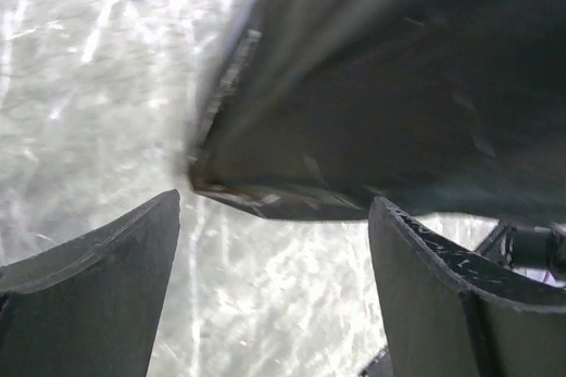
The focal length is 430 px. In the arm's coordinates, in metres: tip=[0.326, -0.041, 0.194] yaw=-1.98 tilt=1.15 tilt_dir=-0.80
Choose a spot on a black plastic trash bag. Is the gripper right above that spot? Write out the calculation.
Black plastic trash bag: at (430, 63)
Where the gripper would land: (110, 203)
Error right in the picture ~ 0.072 m
Error up in the picture ~ 0.063 m
Picture right, in the arm's axes = (cos(yaw), sin(yaw)) = (cos(-1.98), sin(-1.98)) = (-0.398, -0.917)
Picture up, in the arm's axes = (-sin(yaw), cos(yaw)) = (0.917, -0.398)
Move = error right * picture right + error up * picture up = 0.072 * (-0.398, -0.917) + 0.063 * (0.917, -0.398) = (0.029, -0.091) m
New position = tip + move = (0.326, -0.041) + (0.029, -0.091) = (0.355, -0.132) m
Length of the move = sqrt(0.029**2 + (-0.091)**2) = 0.096 m
Lined up (within 0.02 m)? 0.096 >= 0.02, so no
